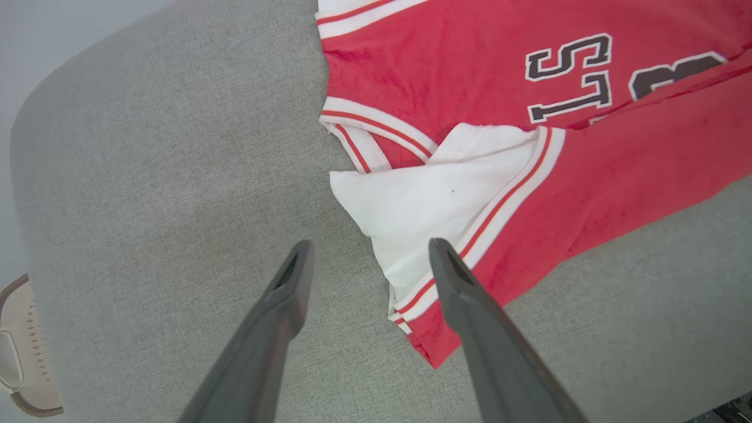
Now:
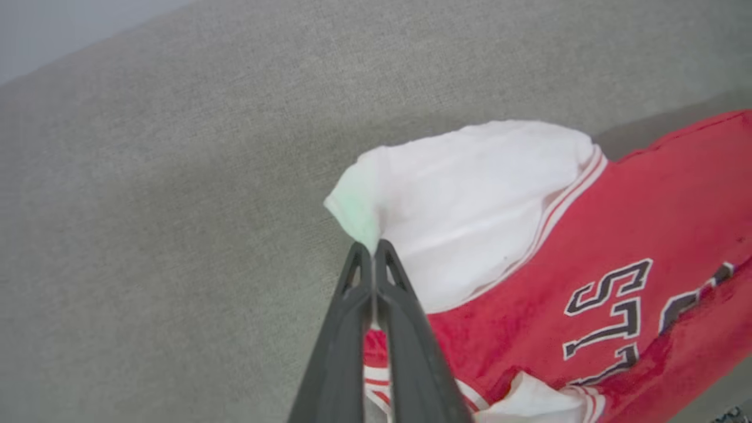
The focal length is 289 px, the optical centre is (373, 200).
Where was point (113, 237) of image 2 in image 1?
[236, 141]
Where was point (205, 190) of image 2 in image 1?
[311, 98]
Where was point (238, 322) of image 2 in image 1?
[340, 205]
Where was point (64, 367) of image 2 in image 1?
[189, 252]
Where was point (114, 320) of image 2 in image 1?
[235, 209]
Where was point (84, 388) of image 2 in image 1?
[205, 270]
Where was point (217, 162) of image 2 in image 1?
[320, 76]
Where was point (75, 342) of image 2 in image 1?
[200, 230]
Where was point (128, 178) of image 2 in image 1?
[248, 96]
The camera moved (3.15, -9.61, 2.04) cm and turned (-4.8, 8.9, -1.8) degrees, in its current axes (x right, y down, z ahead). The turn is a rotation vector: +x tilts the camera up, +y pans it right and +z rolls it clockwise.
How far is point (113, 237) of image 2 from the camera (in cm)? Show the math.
Same point in image 1: (236, 141)
Lens distortion: too large to triangulate
Estimated depth ≈ 19.0 cm
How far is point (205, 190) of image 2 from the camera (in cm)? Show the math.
Same point in image 1: (311, 98)
Lens distortion: small
Corrected for the turn = (311, 98) rotated by (4.8, -8.9, 1.8) degrees = (263, 61)
Shift in y = 61 − 190 = -129 px
Pixels from centre = 61 − 200 = -139 px
Depth = (focal length × move down − pixels from centre × move ahead) / shift = (289 × (-9.61) − (-139) × 2.04) / (-129) = (-2777.29 − (-283.56)) / (-129) = -2493.73 / (-129) = 19.3 cm
